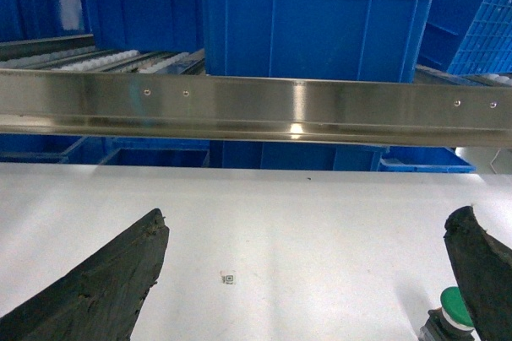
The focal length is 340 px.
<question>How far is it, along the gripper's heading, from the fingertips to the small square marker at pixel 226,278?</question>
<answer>~0.187 m.</answer>
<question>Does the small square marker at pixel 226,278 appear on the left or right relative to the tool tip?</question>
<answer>Left.</answer>
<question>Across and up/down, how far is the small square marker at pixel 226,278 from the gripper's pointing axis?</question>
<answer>0.069 m to the left, 0.266 m down.</answer>
